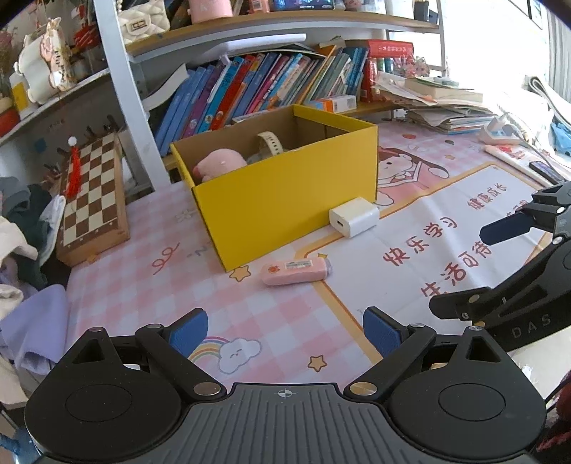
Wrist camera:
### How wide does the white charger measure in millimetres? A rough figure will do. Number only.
62

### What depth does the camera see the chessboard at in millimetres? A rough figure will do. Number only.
384

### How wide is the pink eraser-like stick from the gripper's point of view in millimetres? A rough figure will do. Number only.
25

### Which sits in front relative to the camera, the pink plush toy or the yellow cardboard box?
yellow cardboard box

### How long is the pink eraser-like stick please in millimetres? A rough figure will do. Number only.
74

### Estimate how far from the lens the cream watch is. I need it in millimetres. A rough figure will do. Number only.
408

